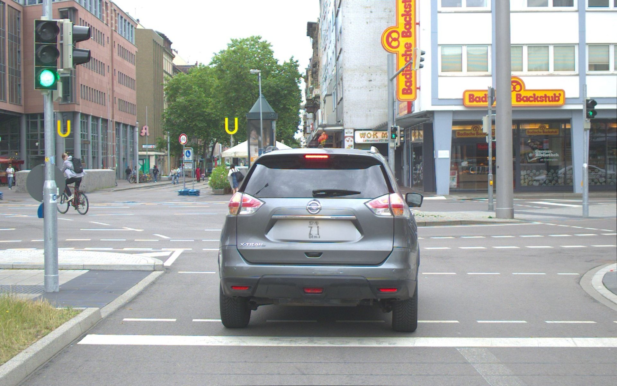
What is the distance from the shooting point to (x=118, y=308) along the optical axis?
455 inches

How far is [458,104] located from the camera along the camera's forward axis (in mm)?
48758

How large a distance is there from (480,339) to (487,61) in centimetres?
4007

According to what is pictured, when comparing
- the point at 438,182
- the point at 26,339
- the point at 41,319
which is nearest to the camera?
the point at 26,339

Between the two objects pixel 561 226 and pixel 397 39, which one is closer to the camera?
pixel 561 226

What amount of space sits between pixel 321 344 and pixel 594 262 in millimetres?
9623

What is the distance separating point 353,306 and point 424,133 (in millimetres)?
48912

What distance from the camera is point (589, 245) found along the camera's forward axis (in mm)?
21543

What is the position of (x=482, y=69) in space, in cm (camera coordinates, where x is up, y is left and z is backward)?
(527, -781, -4893)

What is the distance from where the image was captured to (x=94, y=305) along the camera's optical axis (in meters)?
11.8

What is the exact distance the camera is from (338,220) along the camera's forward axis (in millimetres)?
9112

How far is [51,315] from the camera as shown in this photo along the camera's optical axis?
9.83m

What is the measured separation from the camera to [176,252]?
61.8 feet

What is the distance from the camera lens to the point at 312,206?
920 cm

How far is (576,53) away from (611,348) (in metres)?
41.1

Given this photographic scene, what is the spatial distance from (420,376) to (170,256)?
1052cm

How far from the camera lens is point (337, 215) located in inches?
358

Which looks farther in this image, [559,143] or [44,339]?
[559,143]

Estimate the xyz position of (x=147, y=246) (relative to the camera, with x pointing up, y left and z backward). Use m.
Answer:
(-1.04, 2.89, -20.06)

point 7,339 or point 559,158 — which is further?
point 559,158

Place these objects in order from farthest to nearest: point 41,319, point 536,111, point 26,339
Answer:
1. point 536,111
2. point 41,319
3. point 26,339

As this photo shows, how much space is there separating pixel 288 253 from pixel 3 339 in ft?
7.79

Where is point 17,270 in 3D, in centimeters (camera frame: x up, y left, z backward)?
(-113, 408, -1554)
